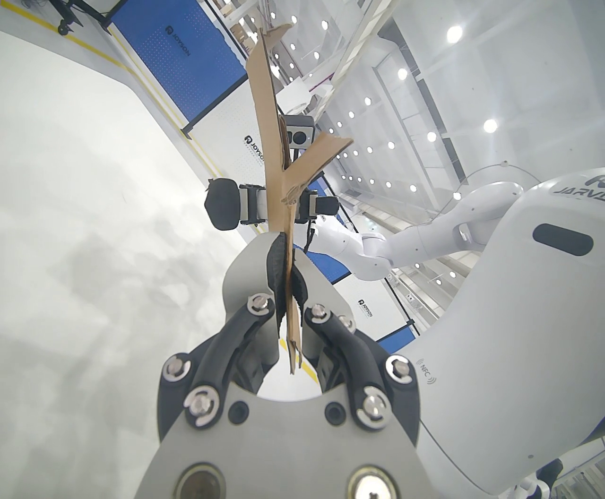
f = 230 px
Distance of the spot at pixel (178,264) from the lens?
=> 36.3 cm.
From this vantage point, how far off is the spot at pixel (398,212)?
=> 699.6 cm.
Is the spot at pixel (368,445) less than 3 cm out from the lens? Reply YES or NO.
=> NO.
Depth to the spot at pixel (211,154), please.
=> 294.6 cm.
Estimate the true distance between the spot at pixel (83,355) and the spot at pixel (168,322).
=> 10.5 cm.
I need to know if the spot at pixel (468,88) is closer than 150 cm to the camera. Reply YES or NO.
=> NO.
